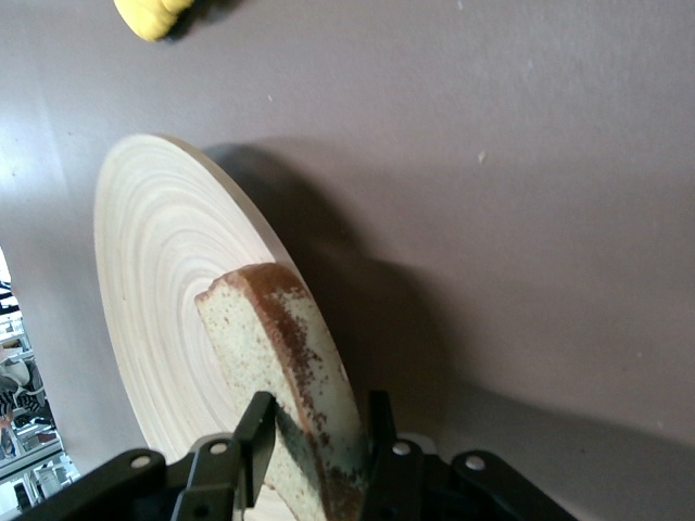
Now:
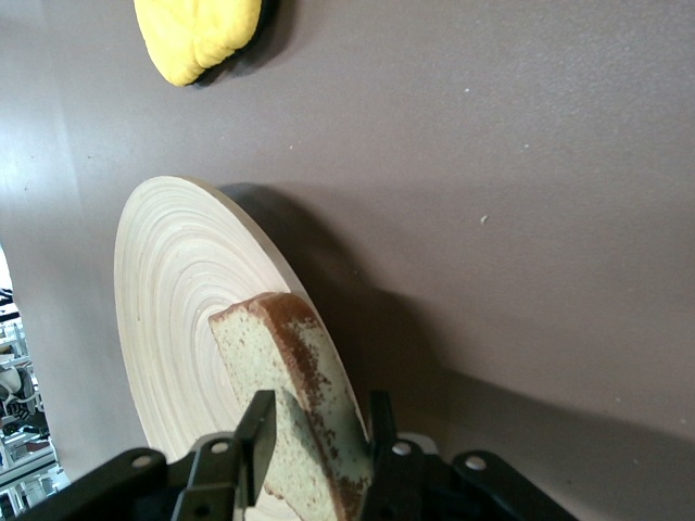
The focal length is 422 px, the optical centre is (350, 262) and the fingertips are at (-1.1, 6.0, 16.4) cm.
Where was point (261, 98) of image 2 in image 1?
[237, 46]
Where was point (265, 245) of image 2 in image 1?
[246, 208]
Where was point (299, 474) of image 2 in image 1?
[287, 463]
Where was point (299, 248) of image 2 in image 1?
[284, 211]
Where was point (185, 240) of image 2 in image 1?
[164, 208]
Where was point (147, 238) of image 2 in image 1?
[125, 209]
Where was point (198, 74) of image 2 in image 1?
[168, 24]
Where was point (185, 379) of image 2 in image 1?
[174, 359]
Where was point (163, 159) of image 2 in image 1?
[141, 125]
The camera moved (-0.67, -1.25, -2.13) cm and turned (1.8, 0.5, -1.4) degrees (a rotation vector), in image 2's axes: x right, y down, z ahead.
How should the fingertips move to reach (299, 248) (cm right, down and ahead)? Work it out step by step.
In image 1: (284, 211)
Lens distortion: small
Corrected for the turn = (284, 211) rotated by (-1.8, -0.5, 1.4) degrees = (282, 223)
Shift in y = 223 − 248 = -25 px
Pixels from centre = 223 − 262 = -39 px
Depth = (focal length × move down − pixels from centre × move ahead) / shift = (422 × (-1.25) − (-39) × (-2.13)) / (-25) = (-527.5 − 83.07) / (-25) = -610.57 / (-25) = 24.4 cm
Right of the camera = (x − centre x) × depth / focal length = (299 − 350) × 24.4 / 422 = -2.9 cm
Down from the camera = (y − centre y) × depth / focal length = (248 − 262) × 24.4 / 422 = -0.8 cm
Offset = (right, down, depth) − fingertips = (-2.9, -0.8, 24.4) − (-1.1, 6.0, 16.4) = (-1.8, -6.8, 8.0) cm
Between the fingers? no
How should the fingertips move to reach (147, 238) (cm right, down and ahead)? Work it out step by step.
In image 1: (125, 209)
Lens distortion: small
Corrected for the turn = (125, 209) rotated by (-1.8, -0.5, 1.4) degrees = (122, 217)
Shift in x = 122 − 147 = -25 px
Pixels from centre = 122 − 350 = -228 px
Depth = (focal length × move right − pixels from centre × move ahead) / shift = (422 × (-0.67) − (-228) × (-2.13)) / (-25) = (-282.74 − 485.64) / (-25) = -768.38 / (-25) = 30.7 cm
Right of the camera ≈ -15.0 cm
Down from the camera ≈ -1.8 cm
Offset = (right, down, depth) − fingertips = (-15.0, -1.8, 30.7) − (-1.1, 6.0, 16.4) = (-13.9, -7.8, 14.3) cm
Between the fingers? no
